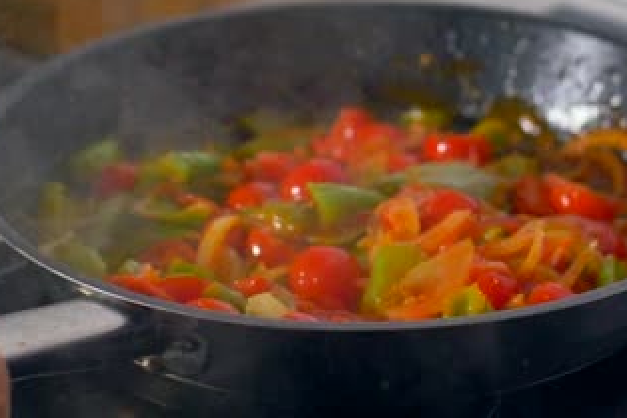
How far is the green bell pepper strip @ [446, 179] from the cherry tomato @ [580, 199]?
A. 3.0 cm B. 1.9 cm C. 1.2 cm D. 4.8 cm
D
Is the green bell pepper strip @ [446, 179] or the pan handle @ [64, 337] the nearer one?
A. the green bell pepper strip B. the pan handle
B
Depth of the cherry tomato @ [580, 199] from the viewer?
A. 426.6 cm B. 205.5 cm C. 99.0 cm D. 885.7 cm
C
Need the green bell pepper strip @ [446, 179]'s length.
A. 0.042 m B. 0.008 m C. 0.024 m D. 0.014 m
A
